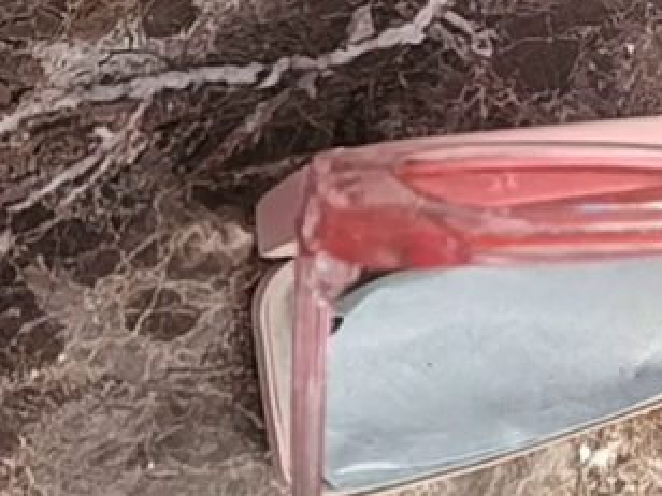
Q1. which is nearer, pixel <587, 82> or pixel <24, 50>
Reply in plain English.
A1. Comparing how far pixel <587, 82> and pixel <24, 50> are from the camera, the nearer is pixel <24, 50>.

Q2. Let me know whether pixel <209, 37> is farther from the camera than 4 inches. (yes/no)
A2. yes

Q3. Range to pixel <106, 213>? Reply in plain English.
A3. The depth of pixel <106, 213> is 7.5 inches.

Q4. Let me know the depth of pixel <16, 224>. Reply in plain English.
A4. Pixel <16, 224> appears at a camera distance of 7.2 inches.

